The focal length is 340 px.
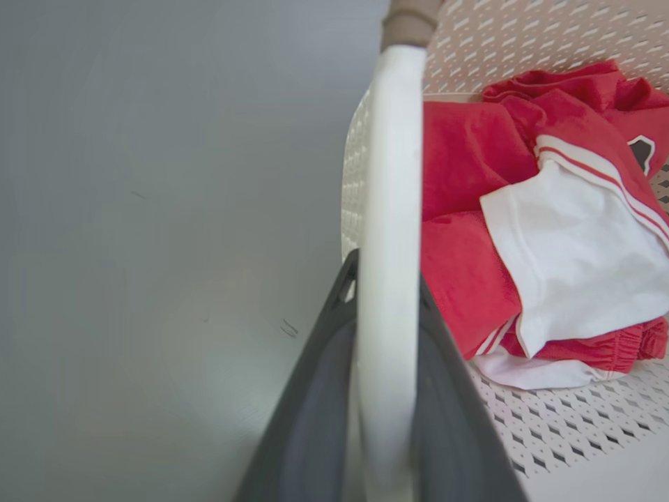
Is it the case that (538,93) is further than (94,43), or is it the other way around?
(94,43)

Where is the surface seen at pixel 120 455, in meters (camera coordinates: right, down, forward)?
(-0.211, 0.203, 0.353)

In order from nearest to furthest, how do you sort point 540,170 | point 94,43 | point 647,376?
point 540,170
point 647,376
point 94,43

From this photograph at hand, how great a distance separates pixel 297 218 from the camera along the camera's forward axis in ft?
1.133

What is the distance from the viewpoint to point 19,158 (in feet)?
1.051

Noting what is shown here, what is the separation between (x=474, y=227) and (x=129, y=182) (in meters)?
0.321

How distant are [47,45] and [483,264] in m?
0.418

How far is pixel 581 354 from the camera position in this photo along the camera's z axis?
18.6 centimetres

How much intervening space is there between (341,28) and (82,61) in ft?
0.799

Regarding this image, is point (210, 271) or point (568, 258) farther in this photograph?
point (210, 271)

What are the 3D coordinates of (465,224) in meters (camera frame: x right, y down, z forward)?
(0.061, -0.013, 0.153)

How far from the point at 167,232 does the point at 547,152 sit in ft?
1.072

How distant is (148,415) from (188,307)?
0.378ft

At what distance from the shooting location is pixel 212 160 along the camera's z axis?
342 mm

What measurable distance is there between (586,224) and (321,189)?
239 mm

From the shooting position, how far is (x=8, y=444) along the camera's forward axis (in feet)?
1.107

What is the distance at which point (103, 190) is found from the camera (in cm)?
33.3

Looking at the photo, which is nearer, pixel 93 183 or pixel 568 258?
pixel 568 258

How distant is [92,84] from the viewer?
324mm

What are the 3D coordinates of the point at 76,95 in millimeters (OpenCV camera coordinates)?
(-238, -144, 323)

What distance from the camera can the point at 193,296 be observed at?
1.151 ft

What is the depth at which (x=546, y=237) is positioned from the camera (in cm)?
15.2

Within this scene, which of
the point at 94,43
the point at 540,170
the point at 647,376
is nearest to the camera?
the point at 540,170
